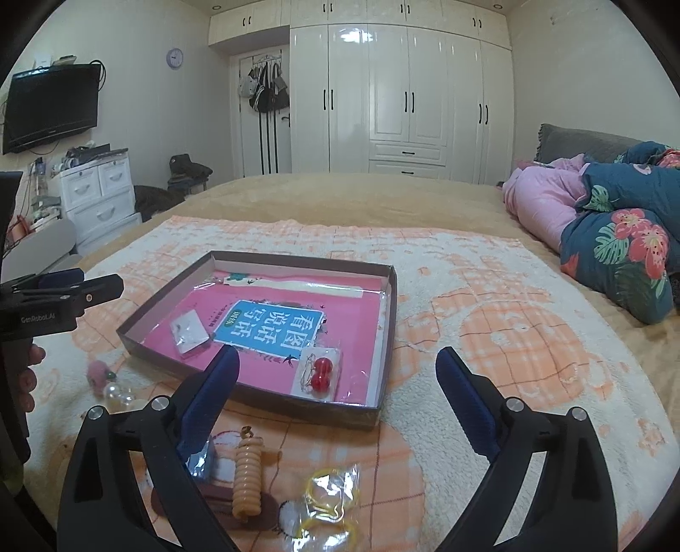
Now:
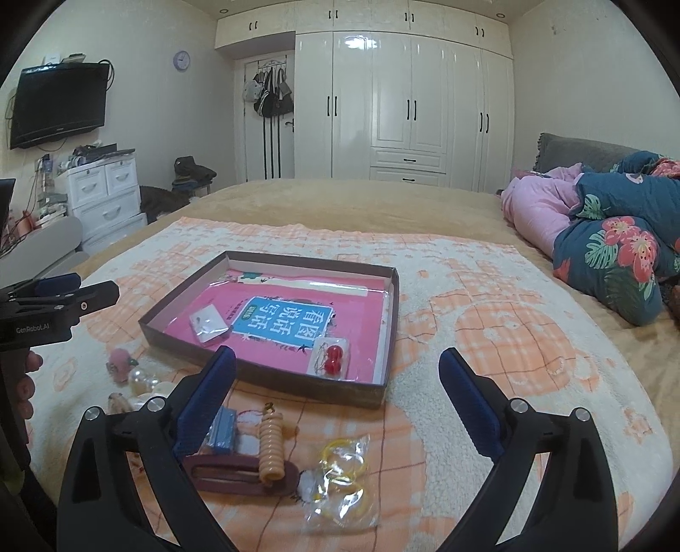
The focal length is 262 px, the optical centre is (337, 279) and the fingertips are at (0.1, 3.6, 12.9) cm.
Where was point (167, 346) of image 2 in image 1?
[146, 357]
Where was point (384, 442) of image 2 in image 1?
[378, 470]
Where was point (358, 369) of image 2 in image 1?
[350, 384]
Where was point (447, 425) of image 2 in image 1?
[450, 449]
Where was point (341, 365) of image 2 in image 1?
[329, 381]
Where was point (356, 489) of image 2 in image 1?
[343, 527]
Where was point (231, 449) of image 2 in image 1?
[206, 475]
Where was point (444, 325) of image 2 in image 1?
[448, 329]
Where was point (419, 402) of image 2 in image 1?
[419, 422]
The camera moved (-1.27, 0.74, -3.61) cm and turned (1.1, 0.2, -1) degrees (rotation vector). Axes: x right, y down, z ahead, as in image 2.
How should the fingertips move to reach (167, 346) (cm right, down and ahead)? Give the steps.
Same point in image 1: (146, 357)
Lens distortion: too large to triangulate
Estimated depth ≈ 25.5 cm
Right of the camera ≈ -20.2 cm
Down from the camera ≈ 8.0 cm
From the fingertips = (right, down, depth) − fingertips = (-20.2, 8.0, 25.5) − (0.1, 3.6, 12.9) = (-20.3, 4.4, 12.6) cm
If I closed now, would that point be between the fingertips? no
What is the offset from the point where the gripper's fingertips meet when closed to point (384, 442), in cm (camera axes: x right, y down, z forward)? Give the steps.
Same point in image 1: (378, 470)
Lens distortion: too large to triangulate
Estimated depth ≈ 18.7 cm
Right of the camera ≈ 4.0 cm
Down from the camera ≈ 13.7 cm
From the fingertips = (right, down, depth) − fingertips = (4.0, 13.7, 18.7) − (0.1, 3.6, 12.9) = (3.9, 10.1, 5.8) cm
If I closed now, would that point be between the fingertips? no
